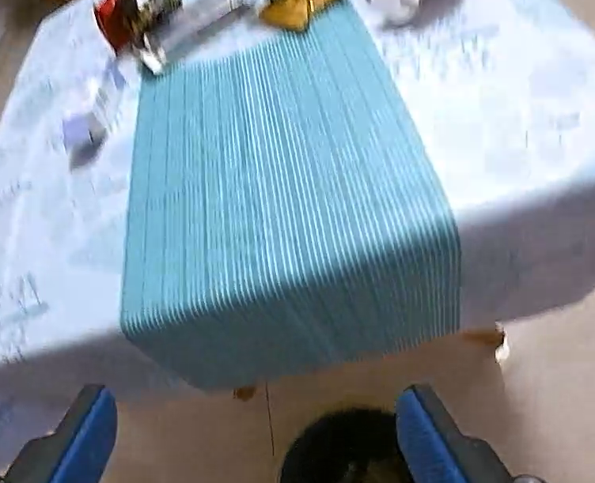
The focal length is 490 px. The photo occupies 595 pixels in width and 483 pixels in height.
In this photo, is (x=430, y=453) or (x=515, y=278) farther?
(x=515, y=278)

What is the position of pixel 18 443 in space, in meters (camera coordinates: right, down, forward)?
(-0.295, 0.215, 0.422)

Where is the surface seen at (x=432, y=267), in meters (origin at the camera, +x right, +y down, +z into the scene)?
(0.083, 0.016, 0.290)

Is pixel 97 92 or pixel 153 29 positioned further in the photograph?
pixel 153 29

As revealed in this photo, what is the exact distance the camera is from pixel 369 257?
0.924 ft

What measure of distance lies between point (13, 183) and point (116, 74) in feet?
0.529

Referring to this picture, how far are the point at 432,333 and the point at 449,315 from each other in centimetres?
3.0

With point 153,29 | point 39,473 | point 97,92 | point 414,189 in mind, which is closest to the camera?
point 39,473

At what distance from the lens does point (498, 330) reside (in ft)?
2.684

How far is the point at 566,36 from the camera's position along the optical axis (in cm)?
32.1

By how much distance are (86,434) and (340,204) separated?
0.236 m

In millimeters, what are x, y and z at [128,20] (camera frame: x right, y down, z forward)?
(-184, -250, 478)

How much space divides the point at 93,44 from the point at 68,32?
0.377ft

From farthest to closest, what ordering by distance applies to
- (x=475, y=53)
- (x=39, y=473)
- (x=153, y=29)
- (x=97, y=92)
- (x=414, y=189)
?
(x=153, y=29)
(x=97, y=92)
(x=475, y=53)
(x=414, y=189)
(x=39, y=473)

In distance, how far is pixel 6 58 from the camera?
2514mm

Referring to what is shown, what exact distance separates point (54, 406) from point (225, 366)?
8.90 inches

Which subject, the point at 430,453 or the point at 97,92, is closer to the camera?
the point at 430,453

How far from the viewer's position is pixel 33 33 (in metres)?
2.563

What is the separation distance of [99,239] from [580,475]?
823mm

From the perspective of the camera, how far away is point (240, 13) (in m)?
0.467

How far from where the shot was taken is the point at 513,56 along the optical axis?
32.6cm

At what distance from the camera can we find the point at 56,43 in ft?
2.032

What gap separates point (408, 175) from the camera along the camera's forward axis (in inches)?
11.80
